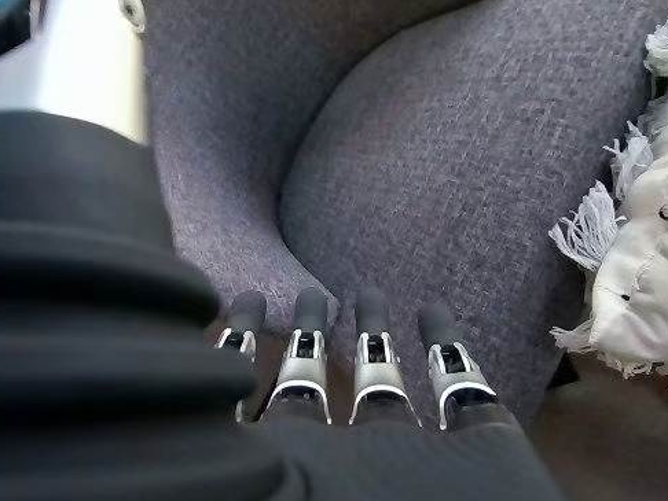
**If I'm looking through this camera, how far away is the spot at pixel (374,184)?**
600 mm

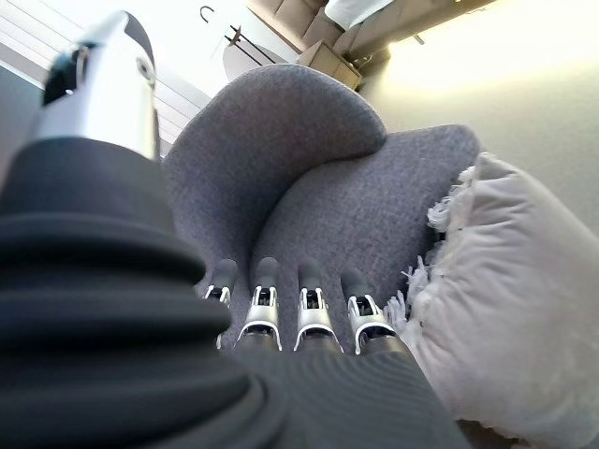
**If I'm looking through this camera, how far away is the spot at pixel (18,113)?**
885 mm

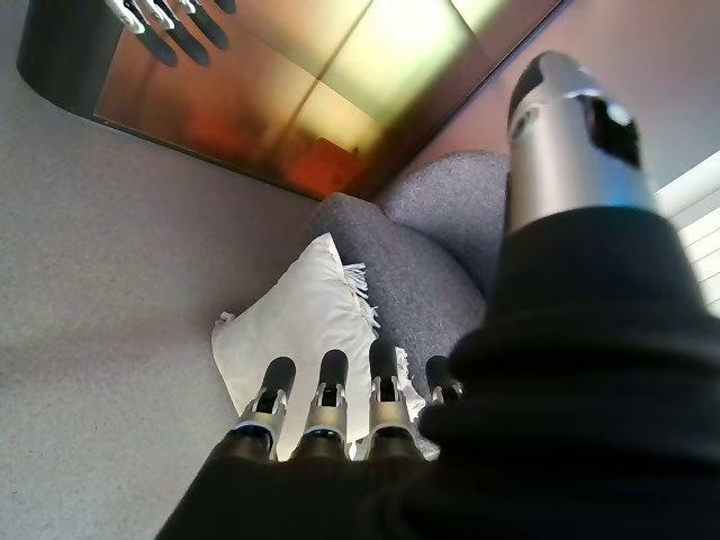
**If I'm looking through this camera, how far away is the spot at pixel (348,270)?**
771 mm

